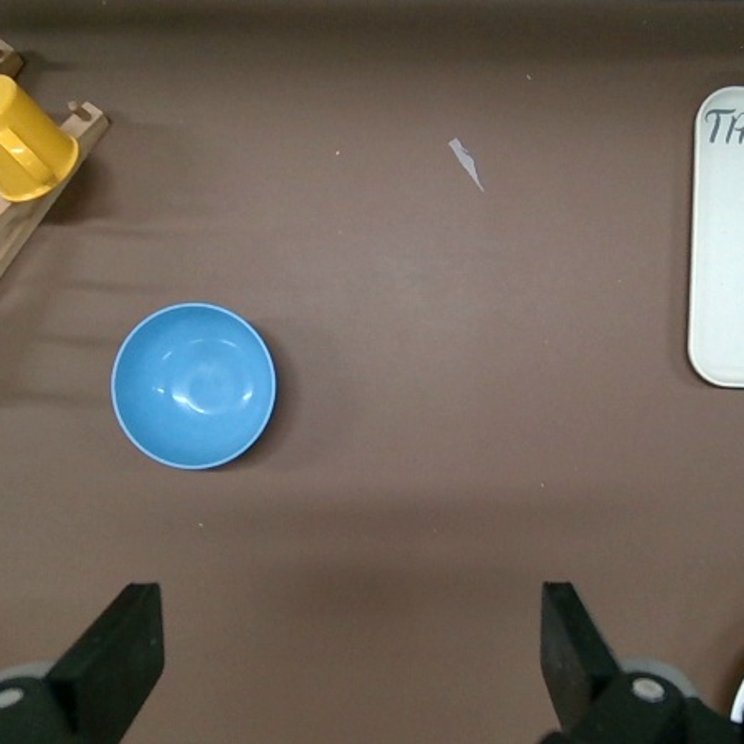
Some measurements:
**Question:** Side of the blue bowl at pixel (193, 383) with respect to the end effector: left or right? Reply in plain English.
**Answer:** Horizontally, the blue bowl at pixel (193, 383) is offset from the gripper to the left.

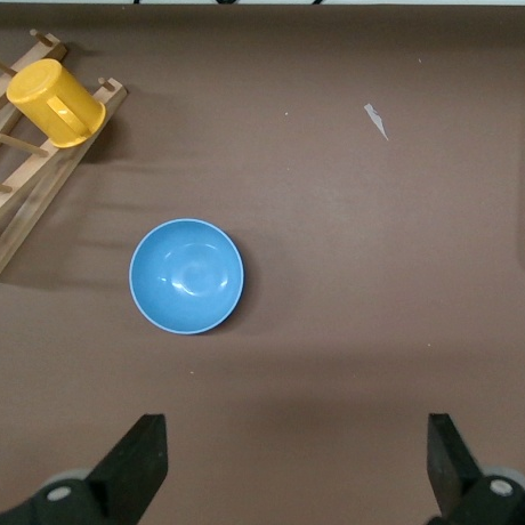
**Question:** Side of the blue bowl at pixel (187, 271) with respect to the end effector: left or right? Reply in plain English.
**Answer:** Horizontally, the blue bowl at pixel (187, 271) is offset from the gripper to the left.

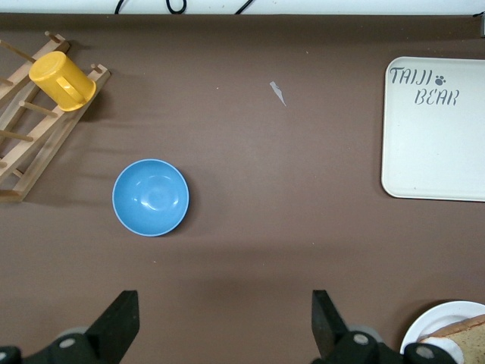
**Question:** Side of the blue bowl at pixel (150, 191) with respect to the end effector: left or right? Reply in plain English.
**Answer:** Horizontally, the blue bowl at pixel (150, 191) is offset from the gripper to the left.

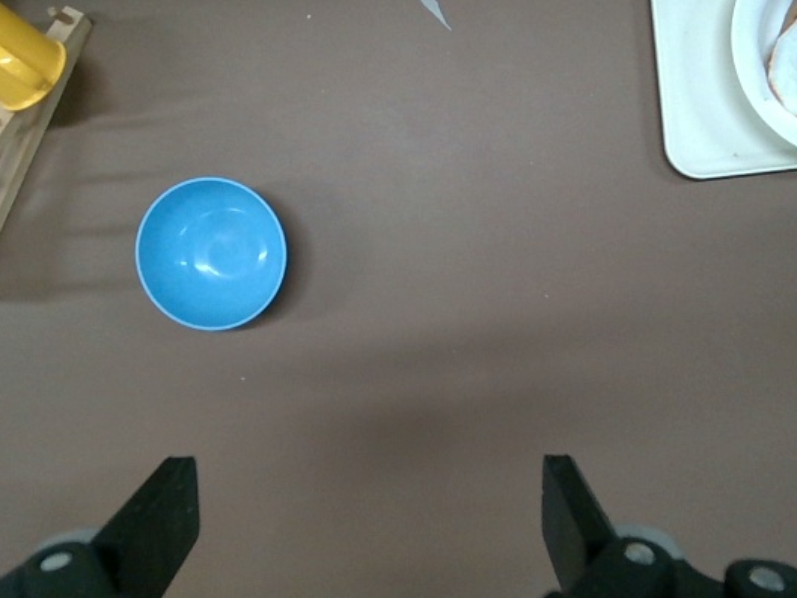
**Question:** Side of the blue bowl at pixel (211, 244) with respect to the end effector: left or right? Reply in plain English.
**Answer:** Horizontally, the blue bowl at pixel (211, 244) is offset from the gripper to the left.

